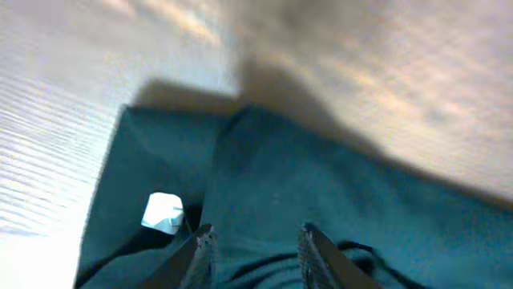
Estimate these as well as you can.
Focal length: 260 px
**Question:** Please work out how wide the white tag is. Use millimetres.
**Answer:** 28

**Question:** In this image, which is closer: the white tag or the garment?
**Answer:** garment

